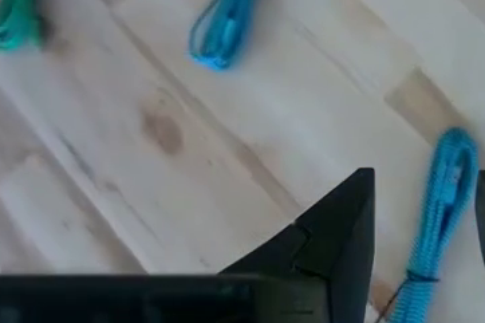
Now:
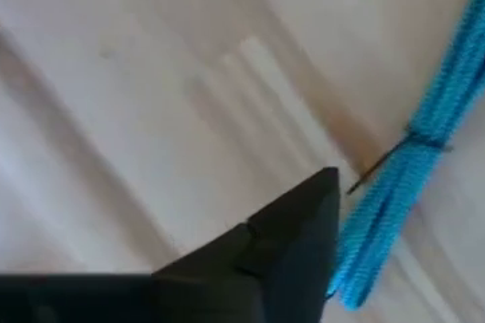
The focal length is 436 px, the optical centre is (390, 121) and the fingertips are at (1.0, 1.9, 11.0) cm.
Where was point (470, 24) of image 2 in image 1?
[430, 193]
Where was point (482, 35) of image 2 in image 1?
[439, 201]
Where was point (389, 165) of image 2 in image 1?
[399, 298]
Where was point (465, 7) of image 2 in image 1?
[425, 183]
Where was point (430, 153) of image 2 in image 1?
[426, 284]
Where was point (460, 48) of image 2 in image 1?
[428, 210]
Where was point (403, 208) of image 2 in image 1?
out of view
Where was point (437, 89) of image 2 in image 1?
[420, 239]
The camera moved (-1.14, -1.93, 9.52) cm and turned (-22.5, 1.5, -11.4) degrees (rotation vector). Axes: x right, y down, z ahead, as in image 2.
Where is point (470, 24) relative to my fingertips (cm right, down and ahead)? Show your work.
Same point in image 1: (430, 193)
Lens distortion: small
Corrected for the turn = (430, 193) rotated by (22.5, -1.5, 11.4) degrees = (421, 26)
Parallax in x = 421 - 470 = -49 px
Pixels from centre = 421 - 390 = 31 px
Depth = (focal length × move right - pixels from centre × move ahead) / parallax = (436 × (-1.14) - 31 × 9.52) / (-49) = (-497.04 - 295.12) / (-49) = -792.16 / (-49) = 16.2 cm
Right of the camera = (x - centre x) × depth / focal length = (470 - 390) × 16.2 / 436 = 3.0 cm
Down from the camera = (y - centre y) × depth / focal length = (24 - 121) × 16.2 / 436 = -3.6 cm
Offset = (right, down, depth) - fingertips = (3.0, -3.6, 16.2) - (1.0, 1.9, 11.0) = (2.0, -5.5, 5.2) cm
Between the fingers? no
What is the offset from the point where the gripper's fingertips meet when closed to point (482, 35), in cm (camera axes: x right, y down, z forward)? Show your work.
Same point in image 1: (439, 201)
Lens distortion: small
Corrected for the turn = (439, 201) rotated by (22.5, -1.5, 11.4) degrees = (428, 36)
Parallax in x = 428 - 482 = -54 px
Pixels from centre = 428 - 390 = 38 px
Depth = (focal length × move right - pixels from centre × move ahead) / parallax = (436 × (-1.14) - 38 × 9.52) / (-54) = (-497.04 - 361.76) / (-54) = -858.8 / (-54) = 15.9 cm
Right of the camera = (x - centre x) × depth / focal length = (482 - 390) × 15.9 / 436 = 3.4 cm
Down from the camera = (y - centre y) × depth / focal length = (35 - 121) × 15.9 / 436 = -3.1 cm
Offset = (right, down, depth) - fingertips = (3.4, -3.1, 15.9) - (1.0, 1.9, 11.0) = (2.4, -5.0, 4.9) cm
Between the fingers? no
